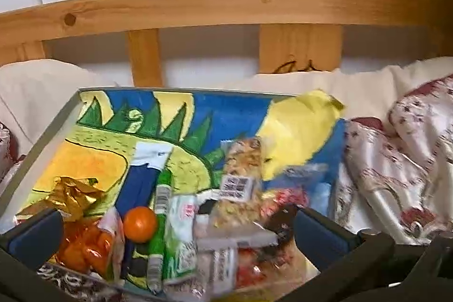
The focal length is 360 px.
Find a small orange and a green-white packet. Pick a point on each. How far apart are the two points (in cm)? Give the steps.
Small orange: pixel (141, 223), depth ≈ 31.6 cm
Green-white packet: pixel (178, 232), depth ≈ 29.0 cm
Gap across the image ≈ 3.4 cm
Depth gap = 31.6 − 29.0 = 2.6 cm
Total distance = √(gap across the image² + depth gap²) = √(3.4² + 2.6²) = 4.3 cm
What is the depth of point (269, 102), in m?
0.410
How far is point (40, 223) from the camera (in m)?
0.107
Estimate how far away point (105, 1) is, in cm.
48.4
